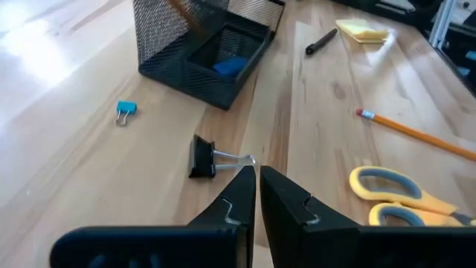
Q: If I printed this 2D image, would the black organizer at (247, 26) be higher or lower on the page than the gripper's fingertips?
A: Higher.
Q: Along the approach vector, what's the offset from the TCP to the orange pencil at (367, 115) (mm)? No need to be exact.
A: Approx. 196 millimetres.
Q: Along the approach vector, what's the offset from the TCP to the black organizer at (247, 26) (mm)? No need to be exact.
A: Approx. 276 millimetres.
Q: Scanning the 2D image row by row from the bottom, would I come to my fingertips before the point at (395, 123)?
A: Yes.
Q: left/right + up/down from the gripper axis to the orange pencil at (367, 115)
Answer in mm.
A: 150 millimetres to the right and 22 millimetres down.
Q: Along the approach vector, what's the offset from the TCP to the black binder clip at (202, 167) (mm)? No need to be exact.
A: Approx. 77 millimetres.
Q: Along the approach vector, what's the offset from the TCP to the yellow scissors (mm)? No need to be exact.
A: Approx. 82 millimetres.
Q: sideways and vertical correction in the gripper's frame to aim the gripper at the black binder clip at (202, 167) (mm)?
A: 40 millimetres to the left and 34 millimetres down.
